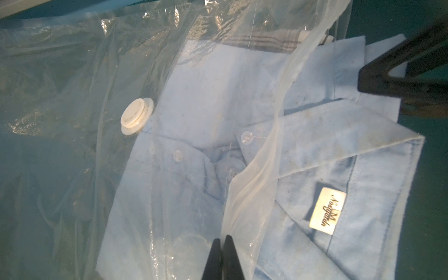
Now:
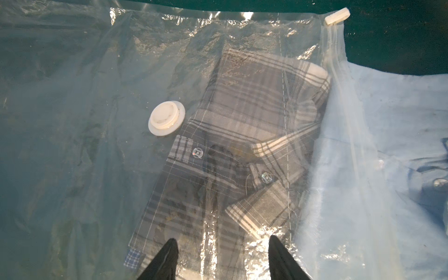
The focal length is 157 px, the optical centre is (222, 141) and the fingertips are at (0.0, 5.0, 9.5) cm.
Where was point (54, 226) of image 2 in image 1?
[64, 221]
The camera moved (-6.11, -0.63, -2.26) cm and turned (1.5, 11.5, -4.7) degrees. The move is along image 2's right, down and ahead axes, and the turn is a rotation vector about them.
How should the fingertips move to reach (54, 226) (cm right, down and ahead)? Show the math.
Same point in image 1: (64, 221)
Lens distortion: small
Corrected for the turn = (64, 221) rotated by (-1.5, -11.5, 4.7) degrees = (-30, 232)
Disparity in x = -30 − 54 = -84 px
Pixels from centre = -30 − 222 = -252 px
Depth = (focal length × move right − pixels from centre × move ahead) ÷ disparity = (157 × (-6.11) − (-252) × (-2.26)) ÷ (-84) = (-959.27 − 569.52) ÷ (-84) = -1528.79 ÷ (-84) = 18.2 cm
Right of the camera ≈ -19.6 cm
Down from the camera ≈ 9.2 cm
From the fingertips = (right, down, depth) − fingertips = (-19.6, 9.2, 18.2) − (0.0, 5.0, 9.5) = (-19.6, 4.2, 8.7) cm
If I closed now, would that point be between the fingertips? no
